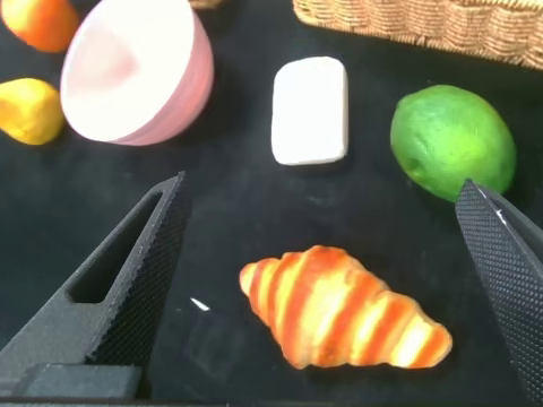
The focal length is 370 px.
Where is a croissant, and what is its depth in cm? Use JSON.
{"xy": [339, 321], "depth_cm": 23.1}
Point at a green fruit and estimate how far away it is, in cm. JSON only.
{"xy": [453, 146], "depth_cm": 20.7}
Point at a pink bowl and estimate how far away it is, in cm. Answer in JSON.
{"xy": [136, 80], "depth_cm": 37.6}
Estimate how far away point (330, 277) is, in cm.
24.4
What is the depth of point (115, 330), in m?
0.074
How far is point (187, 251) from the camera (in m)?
0.337
